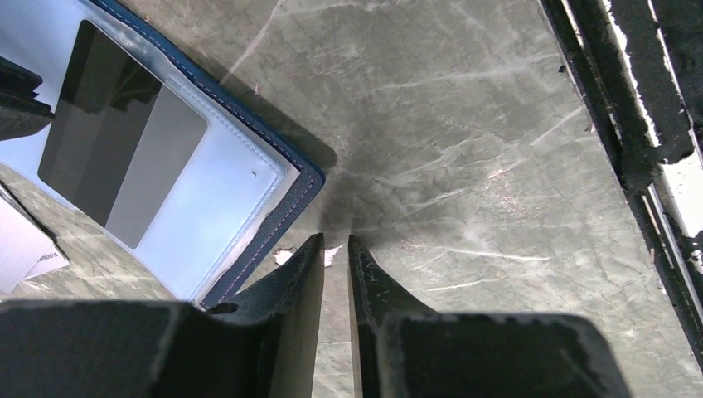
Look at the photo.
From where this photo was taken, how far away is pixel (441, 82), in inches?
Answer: roughly 4.5 inches
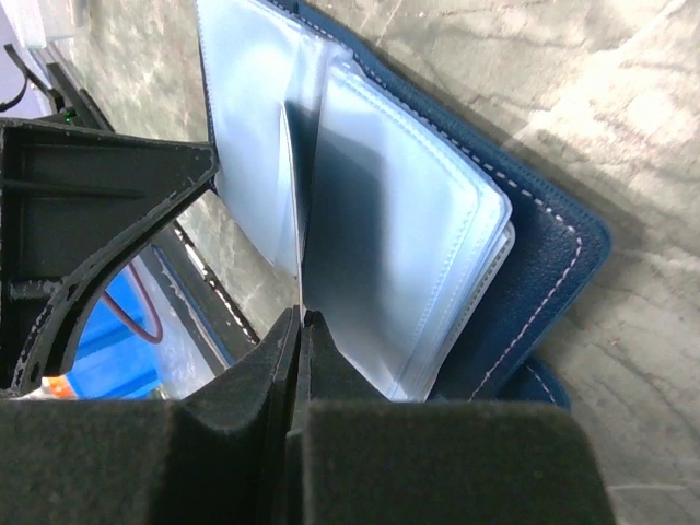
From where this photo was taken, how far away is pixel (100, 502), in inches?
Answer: roughly 1.1 inches
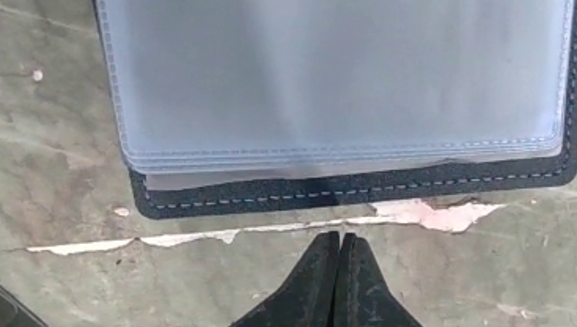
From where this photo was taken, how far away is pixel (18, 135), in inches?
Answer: roughly 6.3 inches
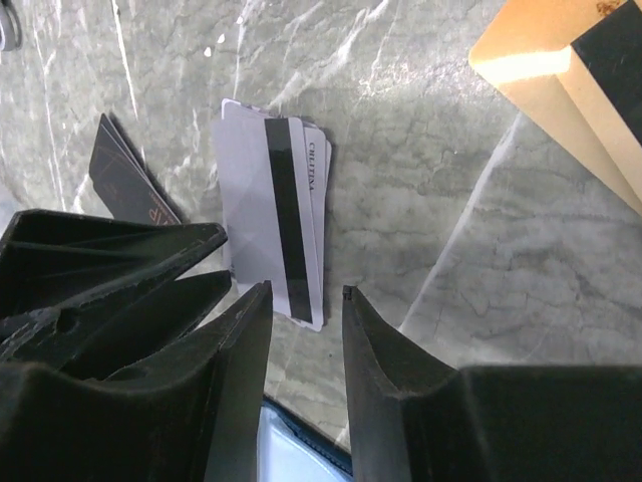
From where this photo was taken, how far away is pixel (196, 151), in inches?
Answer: roughly 8.2 inches
